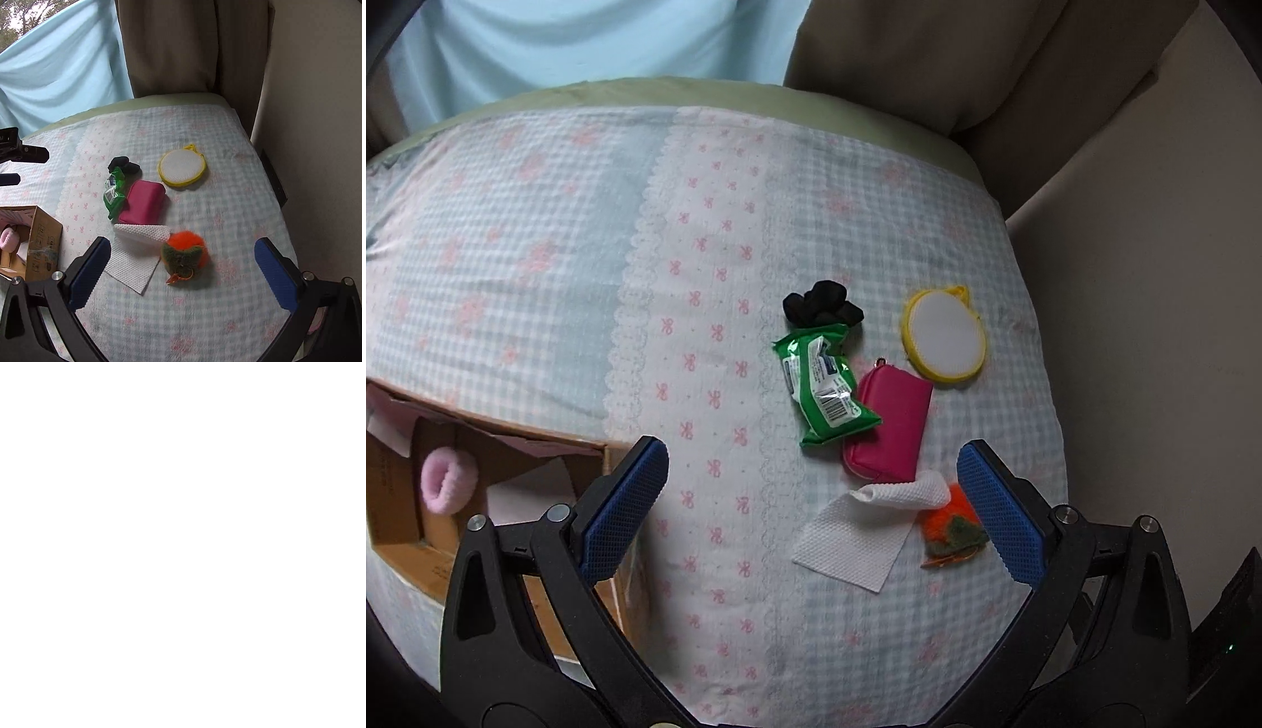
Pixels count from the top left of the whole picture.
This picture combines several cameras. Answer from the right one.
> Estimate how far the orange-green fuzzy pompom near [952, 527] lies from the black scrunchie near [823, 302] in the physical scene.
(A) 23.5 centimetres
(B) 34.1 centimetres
A
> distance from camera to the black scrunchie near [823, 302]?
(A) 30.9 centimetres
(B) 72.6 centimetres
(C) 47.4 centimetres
A
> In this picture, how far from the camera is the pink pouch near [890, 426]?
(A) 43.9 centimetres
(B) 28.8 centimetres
B
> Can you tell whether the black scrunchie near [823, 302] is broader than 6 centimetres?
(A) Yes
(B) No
B
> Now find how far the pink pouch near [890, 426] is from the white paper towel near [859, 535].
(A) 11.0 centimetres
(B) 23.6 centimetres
A
